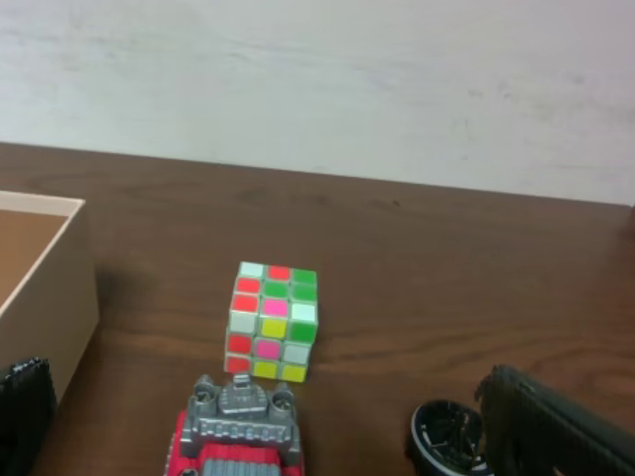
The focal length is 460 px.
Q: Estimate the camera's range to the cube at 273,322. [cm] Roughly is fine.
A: 28 cm.
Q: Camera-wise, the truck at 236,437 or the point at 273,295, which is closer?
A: The truck at 236,437.
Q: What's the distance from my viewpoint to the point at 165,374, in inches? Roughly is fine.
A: 12 in.
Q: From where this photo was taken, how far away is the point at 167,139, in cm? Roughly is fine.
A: 57 cm.
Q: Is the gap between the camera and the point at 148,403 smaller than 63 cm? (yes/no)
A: Yes.
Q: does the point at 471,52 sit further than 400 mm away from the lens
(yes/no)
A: Yes.
